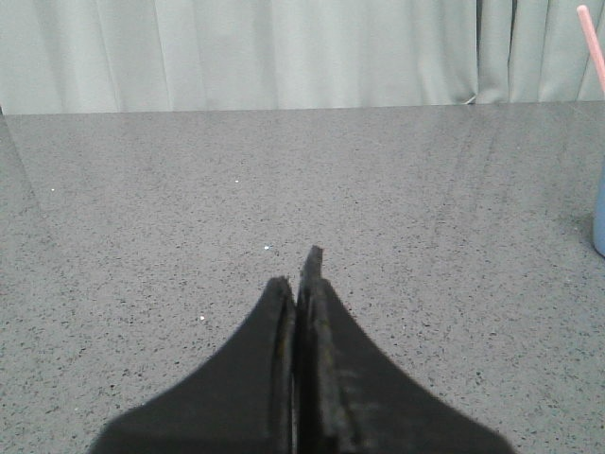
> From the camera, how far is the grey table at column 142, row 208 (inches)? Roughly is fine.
Around 20 in
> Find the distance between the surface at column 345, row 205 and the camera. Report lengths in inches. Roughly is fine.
Around 20 in
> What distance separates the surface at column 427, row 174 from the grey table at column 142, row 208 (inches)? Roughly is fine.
Around 13 in
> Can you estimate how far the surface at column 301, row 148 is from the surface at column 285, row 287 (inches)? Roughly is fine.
Around 22 in
